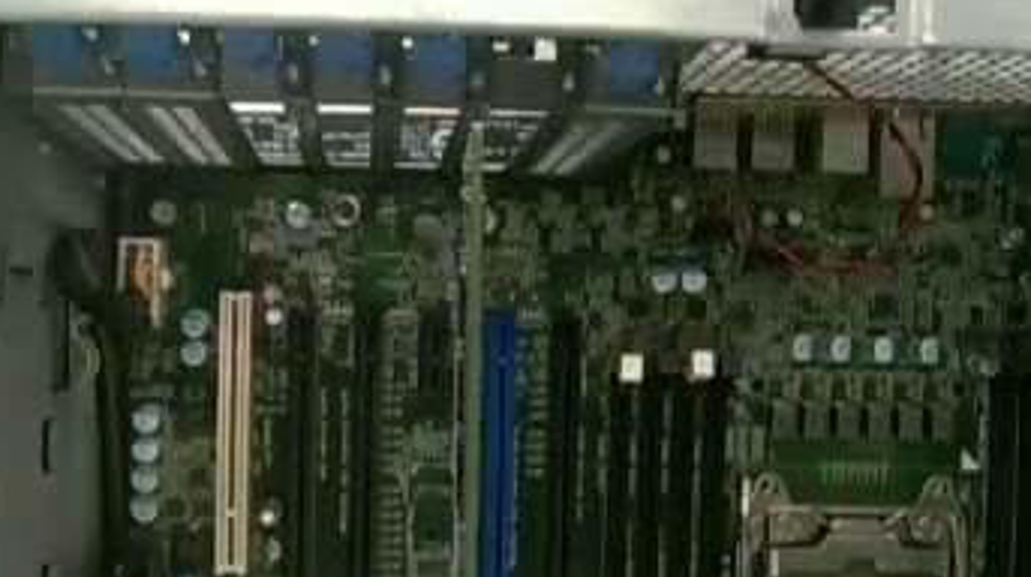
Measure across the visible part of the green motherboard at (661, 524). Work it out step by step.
Actual size ≈ 27.8 cm
Endpoints: (130, 509), (998, 534)
Size in pixels = √((998 − 130)² + (534 − 509)²) = 868 px
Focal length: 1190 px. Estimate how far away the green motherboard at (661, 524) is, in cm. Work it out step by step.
Distance from the camera = focal length × actual size / size in pixels = 1190 × 27.8 / 868 = 38.1 cm
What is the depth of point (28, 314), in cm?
29.2
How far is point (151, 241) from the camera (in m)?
0.35
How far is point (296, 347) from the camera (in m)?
0.36
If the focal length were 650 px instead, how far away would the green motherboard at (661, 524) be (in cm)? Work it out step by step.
Distance from the camera = focal length × actual size / size in pixels = 650 × 27.8 / 868 = 20.8 cm
